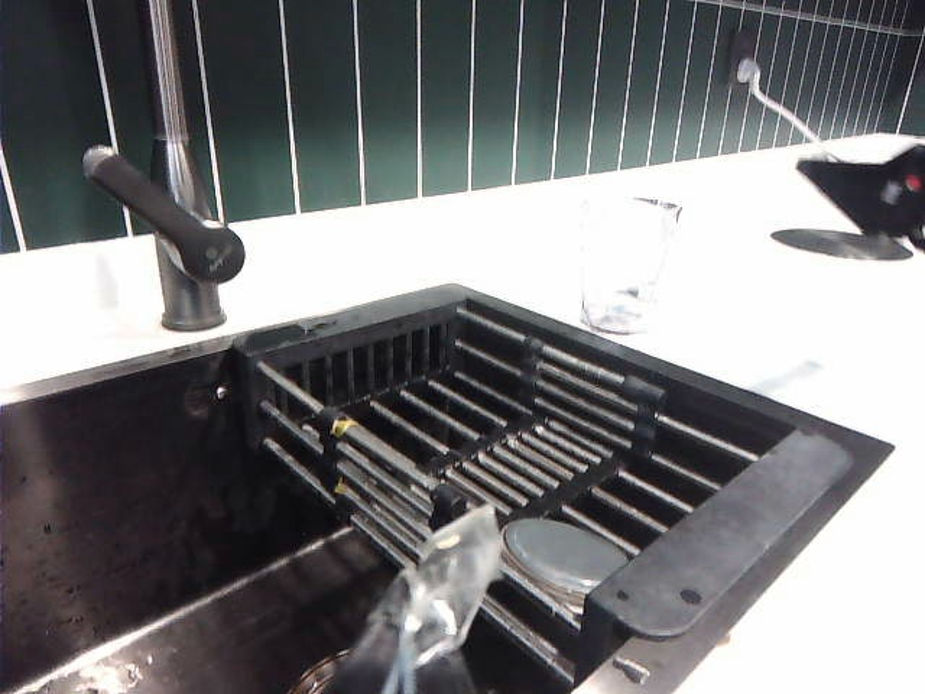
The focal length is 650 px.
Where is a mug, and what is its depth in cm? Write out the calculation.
Location: (625, 263)
Edge pixels: (613, 333), (636, 196)
Apparent size = √((636 − 613)² + (333 − 196)²) = 139 px
Physical size ≈ 11.1 cm
Depth = focal length × physical size / apparent size = 650 × 11.1 / 139 = 51.9 cm
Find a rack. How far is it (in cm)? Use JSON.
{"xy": [477, 435], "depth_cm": 51.5}
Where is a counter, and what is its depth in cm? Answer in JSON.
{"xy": [810, 363], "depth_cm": 50.7}
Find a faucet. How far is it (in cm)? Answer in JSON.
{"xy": [181, 217], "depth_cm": 42.7}
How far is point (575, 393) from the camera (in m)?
0.512
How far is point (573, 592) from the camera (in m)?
0.331
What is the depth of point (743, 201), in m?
1.107
